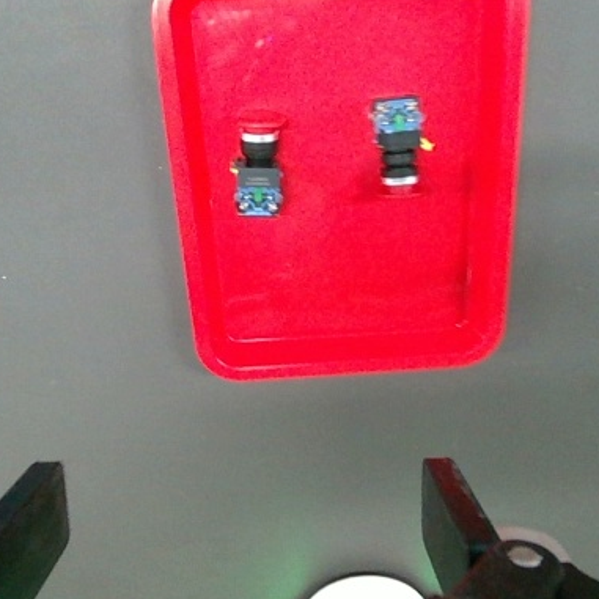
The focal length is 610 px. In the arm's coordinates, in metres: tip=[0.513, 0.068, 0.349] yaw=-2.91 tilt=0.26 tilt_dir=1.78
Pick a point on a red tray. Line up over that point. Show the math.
Red tray: pixel (365, 279)
Where the gripper would land: (272, 202)
Offset right in the picture: about 0.077 m
Offset up in the picture: about -0.077 m
Picture right, in the arm's axes = (cos(yaw), sin(yaw)) = (cos(-2.91), sin(-2.91)) = (-0.973, -0.230)
Picture up, in the arm's axes = (-sin(yaw), cos(yaw)) = (0.230, -0.973)
Move = offset right * picture right + offset up * picture up = 0.077 * (-0.973, -0.230) + (-0.077) * (0.230, -0.973) = (-0.093, 0.057) m
Goal = tip + move = (0.513, 0.068) + (-0.093, 0.057) = (0.420, 0.125) m
Length of the move = sqrt((-0.093)^2 + 0.057^2) = 0.109 m
Lined up before moving (within 0.02 m)? 0.109 >= 0.02, so no
